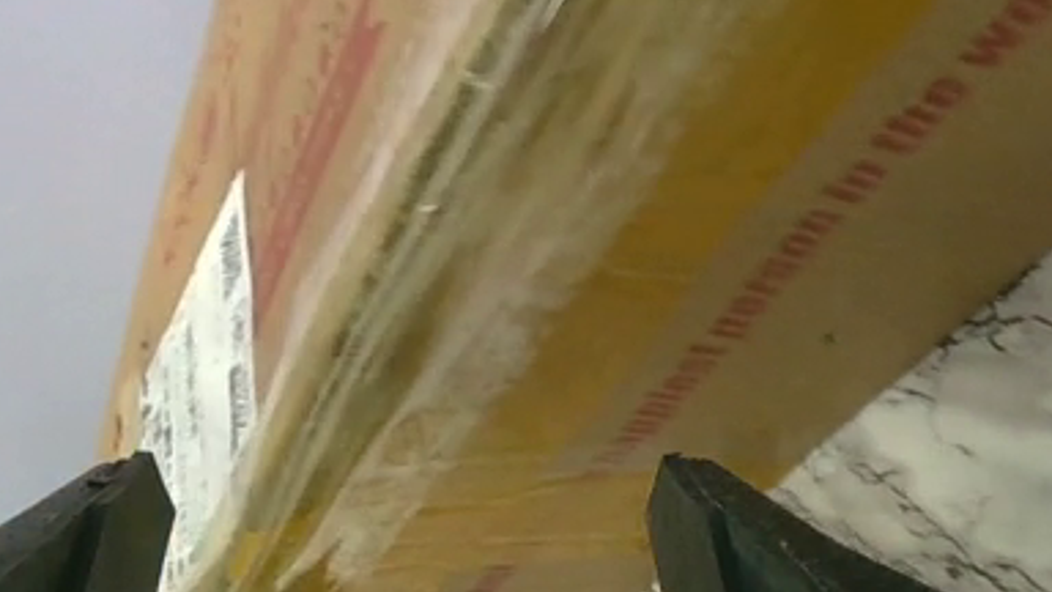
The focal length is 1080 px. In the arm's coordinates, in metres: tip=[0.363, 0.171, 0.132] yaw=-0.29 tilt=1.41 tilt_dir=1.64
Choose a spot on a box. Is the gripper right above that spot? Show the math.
Box: pixel (678, 34)
Where the gripper would land: (1011, 523)
Offset right in the picture ≈ 0.044 m, ignoring height (the point only appears left of the landing spot because of the viewpoint)
Offset up in the picture ≈ 0.050 m
Picture right, in the arm's axes = (cos(yaw), sin(yaw)) = (cos(-0.29), sin(-0.29)) = (0.958, -0.286)
Picture up, in the arm's axes = (-sin(yaw), cos(yaw)) = (0.286, 0.958)
Move = offset right × picture right + offset up × picture up = 0.044 × (0.958, -0.286) + 0.050 × (0.286, 0.958) = (0.056, 0.035) m
Target = tip + move = (0.363, 0.171) + (0.056, 0.035) = (0.419, 0.206) m
Length of the move = √(0.056² + 0.035²) = 0.066 m
Lined up (within 0.02 m)? 0.066 ≥ 0.02, so no
